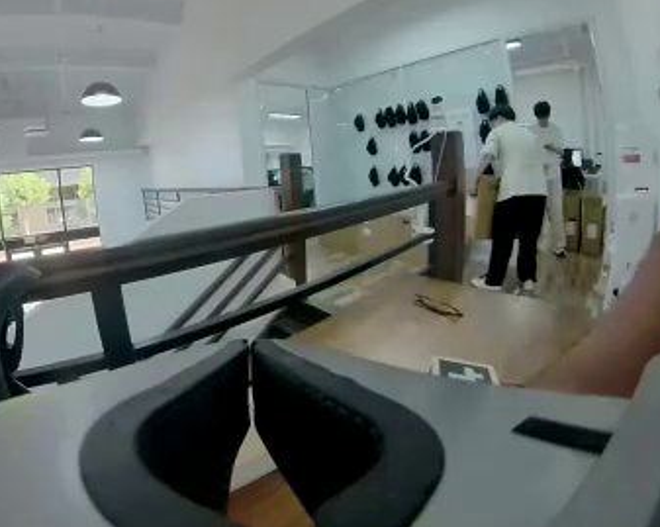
Query: Estimate the distance between the camera and point column 249, row 196. Use metres.
Result: 2.34 m from the camera.
Query: Depth of point column 451, row 53 from the viewer? Use metres.
Result: I'd say 2.86 m.
Query: distance from camera to point column 57, row 118? Use metres.
Result: About 3.37 m.
